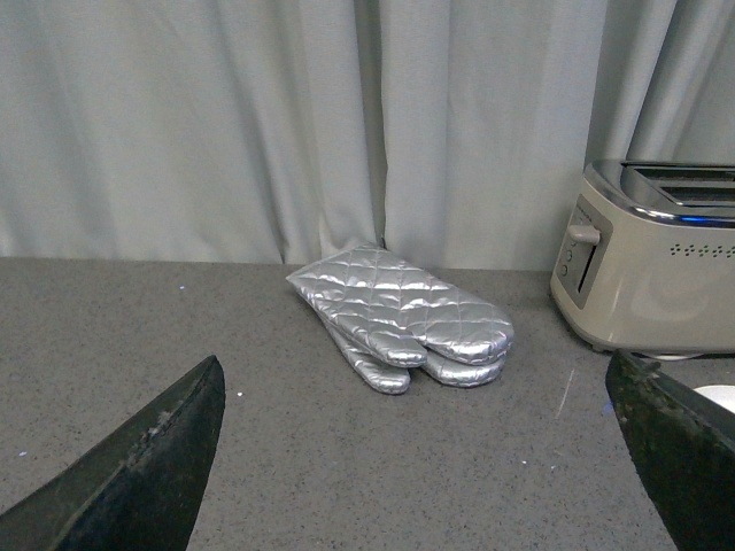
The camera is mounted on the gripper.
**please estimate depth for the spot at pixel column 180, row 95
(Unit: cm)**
around 55.9 cm

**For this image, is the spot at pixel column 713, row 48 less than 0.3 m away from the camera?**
nope

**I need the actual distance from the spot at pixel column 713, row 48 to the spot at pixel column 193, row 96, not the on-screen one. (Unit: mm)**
around 630 mm

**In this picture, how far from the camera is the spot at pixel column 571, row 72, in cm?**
around 53.4 cm

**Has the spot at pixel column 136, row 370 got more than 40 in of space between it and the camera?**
nope

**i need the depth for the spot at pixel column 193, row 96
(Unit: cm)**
around 55.9 cm

